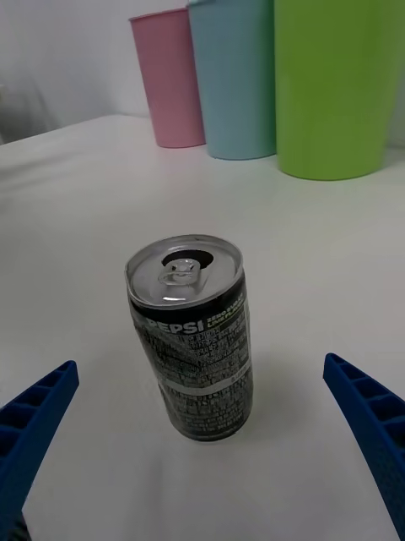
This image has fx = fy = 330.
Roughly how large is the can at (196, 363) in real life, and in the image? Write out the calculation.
Physical size ≈ 11.2 cm
Endpoints: (179, 236), (207, 440)
Size in the image = √((207 - 179)² + (440 - 236)²) = 206 px
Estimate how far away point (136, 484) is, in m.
0.170
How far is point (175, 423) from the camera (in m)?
0.185
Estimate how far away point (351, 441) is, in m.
0.173
